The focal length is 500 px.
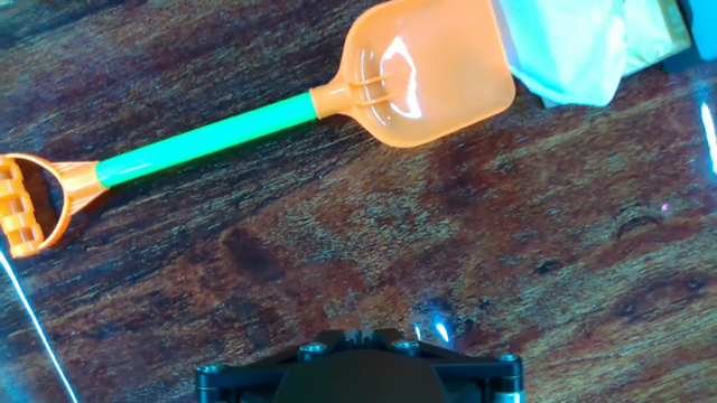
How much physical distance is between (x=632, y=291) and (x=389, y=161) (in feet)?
0.71

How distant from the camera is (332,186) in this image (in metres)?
0.40

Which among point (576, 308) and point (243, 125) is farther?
point (576, 308)

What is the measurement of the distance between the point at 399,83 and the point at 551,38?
10.7 cm

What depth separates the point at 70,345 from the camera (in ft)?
1.32

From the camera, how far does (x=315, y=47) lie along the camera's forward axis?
1.282 feet

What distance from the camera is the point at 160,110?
0.39 metres

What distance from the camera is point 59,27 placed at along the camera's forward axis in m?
0.39

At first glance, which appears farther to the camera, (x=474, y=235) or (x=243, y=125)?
(x=474, y=235)

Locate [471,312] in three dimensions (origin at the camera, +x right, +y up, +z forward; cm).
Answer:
(8.5, -8.2, 39.9)

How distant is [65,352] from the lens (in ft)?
1.32

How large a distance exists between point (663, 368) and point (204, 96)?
418mm

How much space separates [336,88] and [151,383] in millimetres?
273

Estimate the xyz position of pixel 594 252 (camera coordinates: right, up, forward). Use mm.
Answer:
(180, -34, 395)

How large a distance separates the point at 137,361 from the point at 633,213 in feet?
1.33

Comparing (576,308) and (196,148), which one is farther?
(576,308)

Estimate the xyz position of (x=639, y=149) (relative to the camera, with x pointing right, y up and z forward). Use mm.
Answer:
(213, 46, 392)

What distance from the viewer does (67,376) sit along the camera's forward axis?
1.325 feet

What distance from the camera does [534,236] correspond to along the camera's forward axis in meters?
0.40

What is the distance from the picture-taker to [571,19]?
1.095 feet

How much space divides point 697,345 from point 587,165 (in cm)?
16.7
